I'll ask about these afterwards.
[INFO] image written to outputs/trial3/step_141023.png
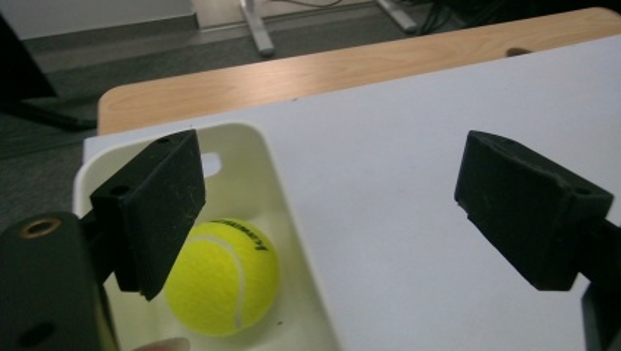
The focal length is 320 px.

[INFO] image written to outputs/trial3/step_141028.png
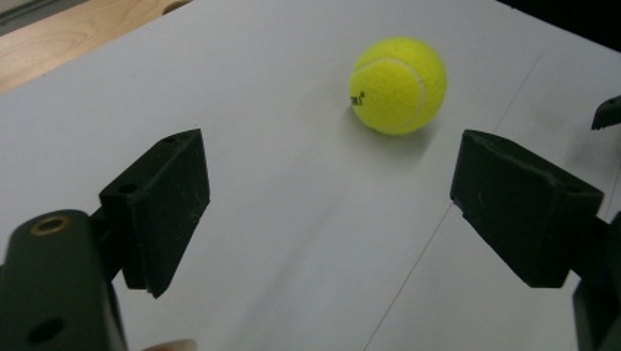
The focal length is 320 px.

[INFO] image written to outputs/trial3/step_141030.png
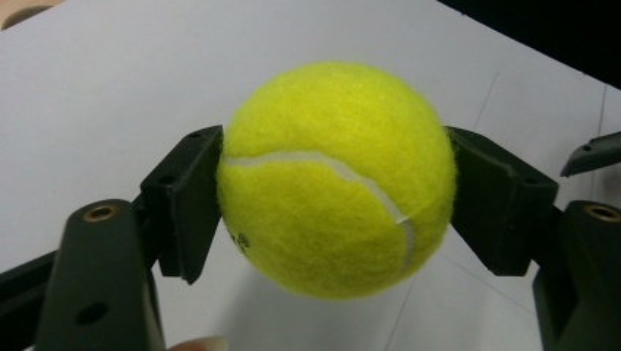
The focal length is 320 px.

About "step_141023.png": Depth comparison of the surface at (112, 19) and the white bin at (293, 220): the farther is the surface at (112, 19).
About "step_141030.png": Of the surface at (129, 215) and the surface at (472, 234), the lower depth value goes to the surface at (129, 215).
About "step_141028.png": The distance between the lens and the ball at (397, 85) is 196 mm.
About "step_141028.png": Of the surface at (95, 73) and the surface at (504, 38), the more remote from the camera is the surface at (504, 38).
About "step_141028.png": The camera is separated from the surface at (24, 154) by 208 mm.
